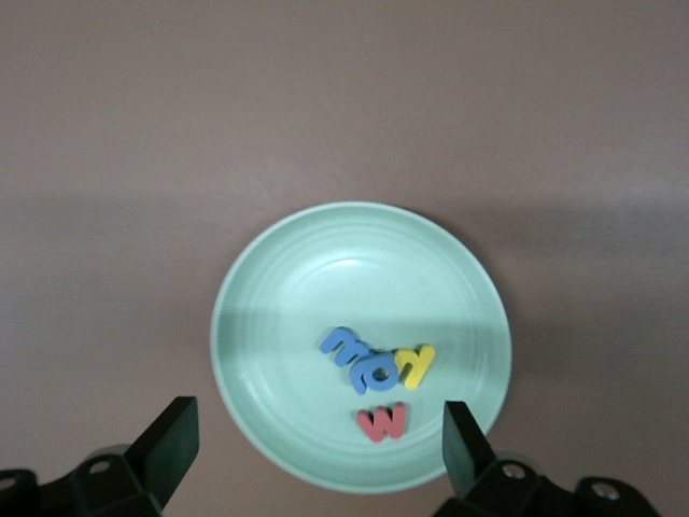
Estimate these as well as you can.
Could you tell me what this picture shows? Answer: A pale green plate holding a few colourful letter shapes sits on a plain brownish surface, with two black gripper fingers at the bottom edge.
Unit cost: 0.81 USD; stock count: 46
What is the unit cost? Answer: The unit cost is 0.81 USD.
What is the direct line distance between the green plate at pixel (x=269, y=281) and the spot at (x=632, y=432)? Answer in cm. Return JSON. Answer: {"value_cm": 27.1}
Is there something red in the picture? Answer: Yes, there is.
Is it the yellow r-like letter at pixel (x=415, y=365) or the spot at (x=170, y=458) that's farther from the camera? Return JSON. Answer: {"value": "yellow r-like letter at pixel (x=415, y=365)"}
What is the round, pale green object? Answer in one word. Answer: Plate
